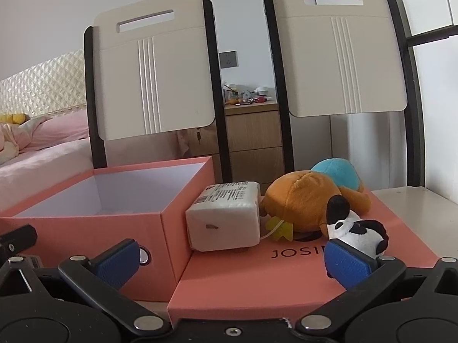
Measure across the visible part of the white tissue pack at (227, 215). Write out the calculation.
True size: about 8.7 cm
Edges: (186, 220), (258, 213)
Size in pixels = sqrt((258 - 186)^2 + (220 - 213)^2) = 72 px
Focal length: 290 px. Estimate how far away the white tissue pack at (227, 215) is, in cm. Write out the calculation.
Distance = focal length * true size / size in pixels = 290 * 8.7 / 72 = 35.0 cm
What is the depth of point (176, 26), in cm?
58.1
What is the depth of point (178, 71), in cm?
59.8
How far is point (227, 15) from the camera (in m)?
1.318
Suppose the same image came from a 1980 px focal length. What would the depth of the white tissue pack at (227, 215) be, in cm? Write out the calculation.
Distance = focal length * true size / size in pixels = 1980 * 8.7 / 72 = 239.2 cm
